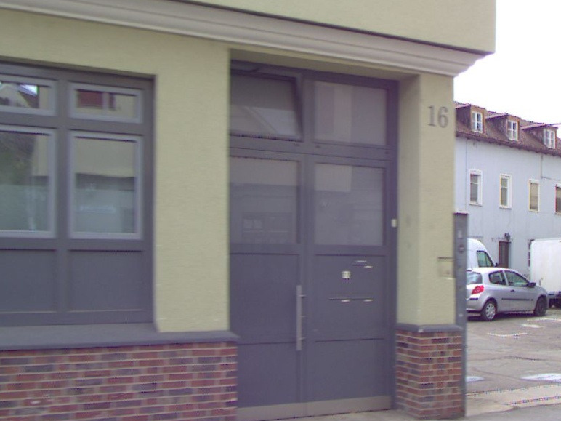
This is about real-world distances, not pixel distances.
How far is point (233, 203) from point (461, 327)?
2618 millimetres

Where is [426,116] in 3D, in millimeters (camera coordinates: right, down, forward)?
(1487, -907, 7218)

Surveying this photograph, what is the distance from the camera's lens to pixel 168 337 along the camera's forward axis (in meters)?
5.97

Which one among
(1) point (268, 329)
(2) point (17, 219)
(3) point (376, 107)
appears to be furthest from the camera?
(3) point (376, 107)

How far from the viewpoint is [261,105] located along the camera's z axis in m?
7.04

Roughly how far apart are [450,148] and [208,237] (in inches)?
107

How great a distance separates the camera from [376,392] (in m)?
7.28

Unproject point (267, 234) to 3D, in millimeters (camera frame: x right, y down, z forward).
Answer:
(-122, 225, 6879)

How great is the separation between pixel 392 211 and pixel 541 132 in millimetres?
30251

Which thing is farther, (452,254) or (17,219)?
(452,254)

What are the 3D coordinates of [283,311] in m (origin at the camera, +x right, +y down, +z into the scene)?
(0.03, 0.93, 6.83)

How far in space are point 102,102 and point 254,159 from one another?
1437mm

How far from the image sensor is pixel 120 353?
5.78 meters

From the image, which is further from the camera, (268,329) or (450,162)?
(450,162)

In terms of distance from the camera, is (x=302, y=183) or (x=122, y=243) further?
(x=302, y=183)

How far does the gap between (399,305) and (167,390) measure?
257cm

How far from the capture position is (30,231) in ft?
19.3

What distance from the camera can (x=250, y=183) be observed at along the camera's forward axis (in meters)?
6.85

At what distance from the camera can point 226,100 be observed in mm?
6473

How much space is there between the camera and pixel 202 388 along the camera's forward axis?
6048 millimetres

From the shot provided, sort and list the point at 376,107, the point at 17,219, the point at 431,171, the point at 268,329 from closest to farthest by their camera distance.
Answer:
the point at 17,219 < the point at 268,329 < the point at 431,171 < the point at 376,107

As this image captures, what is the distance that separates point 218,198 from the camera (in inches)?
249

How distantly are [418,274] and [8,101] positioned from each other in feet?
13.1
